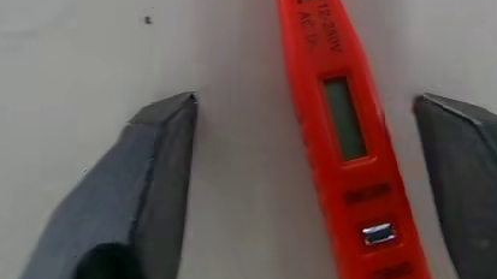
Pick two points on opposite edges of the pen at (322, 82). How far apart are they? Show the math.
Real span ~ 1.6 cm
Opposite edges: (291, 91), (368, 71)
Span in pixels = sqrt((368 - 291)**2 + (91 - 71)**2) = 80 px
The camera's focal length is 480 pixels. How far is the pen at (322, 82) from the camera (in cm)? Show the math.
Distance = focal length * real span / span in pixels = 480 * 1.6 / 80 = 9.6 cm
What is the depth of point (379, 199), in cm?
9.4
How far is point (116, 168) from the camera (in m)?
0.072
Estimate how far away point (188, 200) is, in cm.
9.7
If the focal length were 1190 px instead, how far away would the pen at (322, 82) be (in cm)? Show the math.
Distance = focal length * real span / span in pixels = 1190 * 1.6 / 80 = 23.8 cm
